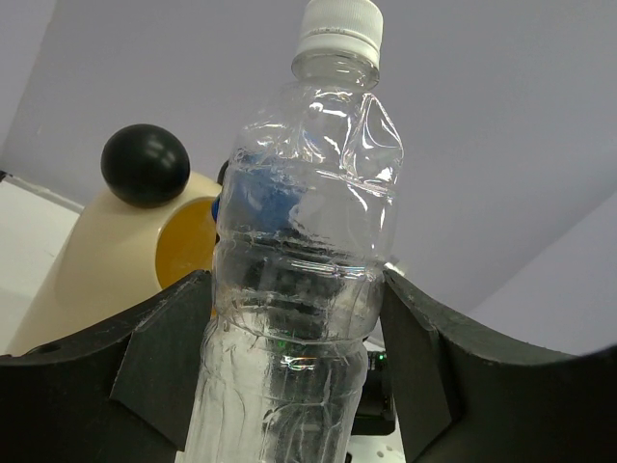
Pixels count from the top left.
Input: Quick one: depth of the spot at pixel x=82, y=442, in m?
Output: 0.067 m
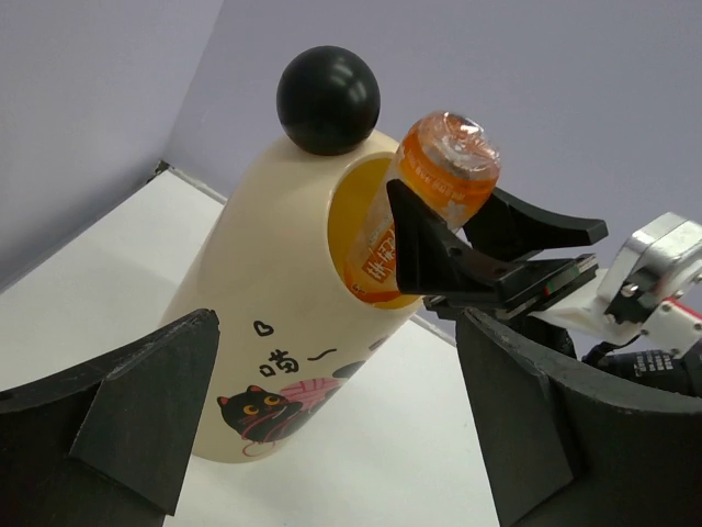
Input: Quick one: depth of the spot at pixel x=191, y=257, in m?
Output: 0.621 m
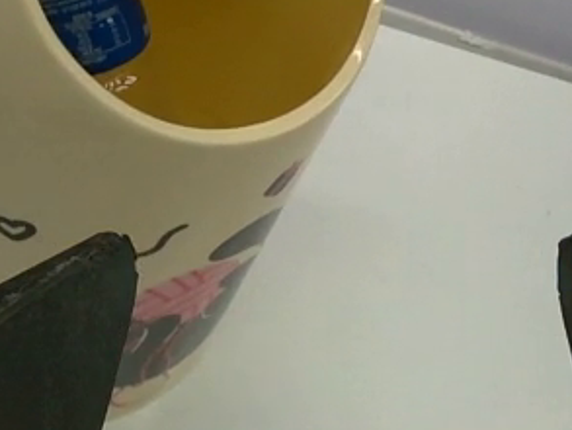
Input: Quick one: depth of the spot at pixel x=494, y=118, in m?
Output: 0.717 m
